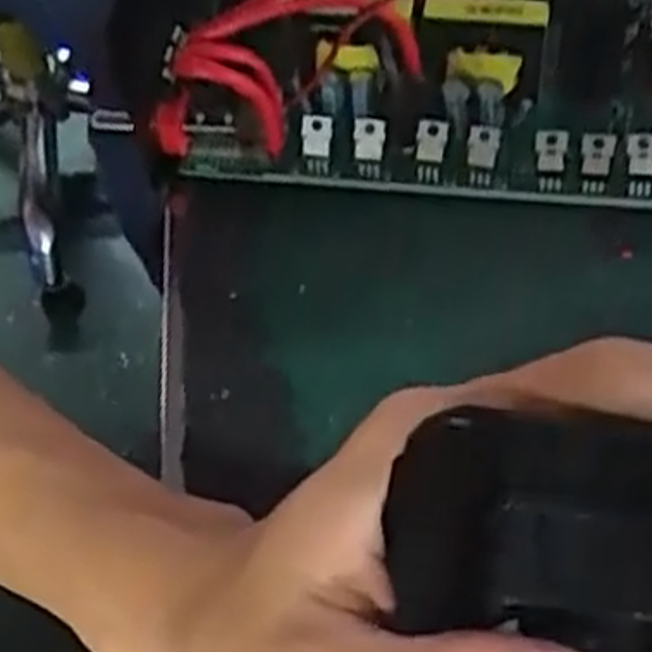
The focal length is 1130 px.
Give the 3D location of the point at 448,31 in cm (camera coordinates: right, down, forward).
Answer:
(4.1, -9.6, 37.7)

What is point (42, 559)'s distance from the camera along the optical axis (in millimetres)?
264

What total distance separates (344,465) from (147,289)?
1.117 metres

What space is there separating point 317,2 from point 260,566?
0.221 m

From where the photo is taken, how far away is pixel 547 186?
0.369 meters

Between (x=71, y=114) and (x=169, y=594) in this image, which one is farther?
(x=71, y=114)

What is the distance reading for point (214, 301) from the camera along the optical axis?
0.371 meters

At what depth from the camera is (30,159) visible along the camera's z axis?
1.344 meters

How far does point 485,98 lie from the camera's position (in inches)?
14.57

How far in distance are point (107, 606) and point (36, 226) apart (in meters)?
1.137

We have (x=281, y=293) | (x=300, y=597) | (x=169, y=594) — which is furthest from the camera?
(x=281, y=293)

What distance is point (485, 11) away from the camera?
372 mm

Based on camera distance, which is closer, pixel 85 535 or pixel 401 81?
pixel 85 535

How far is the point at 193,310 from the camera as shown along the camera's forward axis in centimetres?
37.1

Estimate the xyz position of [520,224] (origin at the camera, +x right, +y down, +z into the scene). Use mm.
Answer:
(64, -33, 373)

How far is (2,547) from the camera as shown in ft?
0.902

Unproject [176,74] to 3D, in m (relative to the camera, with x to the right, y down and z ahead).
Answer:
(-0.045, -0.076, 0.356)

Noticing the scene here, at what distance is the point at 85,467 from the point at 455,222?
0.158 metres

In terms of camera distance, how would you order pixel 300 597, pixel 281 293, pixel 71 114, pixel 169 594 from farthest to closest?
pixel 71 114
pixel 281 293
pixel 169 594
pixel 300 597

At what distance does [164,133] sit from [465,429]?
241mm

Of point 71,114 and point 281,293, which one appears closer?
point 281,293

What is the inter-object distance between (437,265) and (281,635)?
19.3 cm

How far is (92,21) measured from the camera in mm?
810
